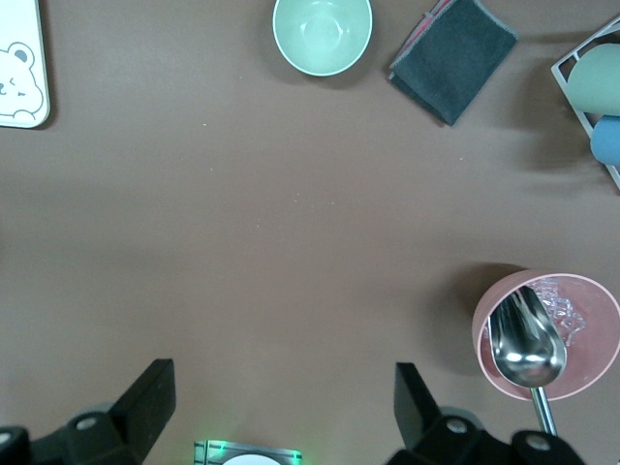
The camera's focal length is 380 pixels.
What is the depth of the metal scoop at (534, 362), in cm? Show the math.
Actual size ≈ 9.1 cm
Endpoints: (506, 378), (565, 347)
Size in the image = √((565 - 506)² + (378 - 347)²) = 67 px
Distance = focal length · actual size / size in the image = 380 · 9.1 / 67 = 51.6 cm
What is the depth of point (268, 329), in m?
0.62
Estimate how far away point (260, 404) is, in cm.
65.5
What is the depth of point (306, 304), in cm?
60.4
